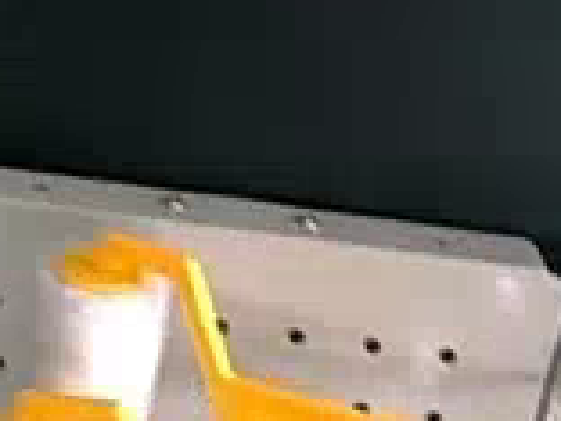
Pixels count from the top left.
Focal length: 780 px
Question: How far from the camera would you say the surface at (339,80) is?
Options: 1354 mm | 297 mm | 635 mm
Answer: 297 mm

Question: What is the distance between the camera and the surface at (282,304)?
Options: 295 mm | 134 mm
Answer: 295 mm

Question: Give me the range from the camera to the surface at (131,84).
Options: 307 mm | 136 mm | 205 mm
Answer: 307 mm

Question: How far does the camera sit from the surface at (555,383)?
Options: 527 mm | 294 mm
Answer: 294 mm

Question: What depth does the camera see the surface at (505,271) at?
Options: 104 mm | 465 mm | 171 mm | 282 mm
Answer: 282 mm

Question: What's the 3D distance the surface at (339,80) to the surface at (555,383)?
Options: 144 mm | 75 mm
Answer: 144 mm

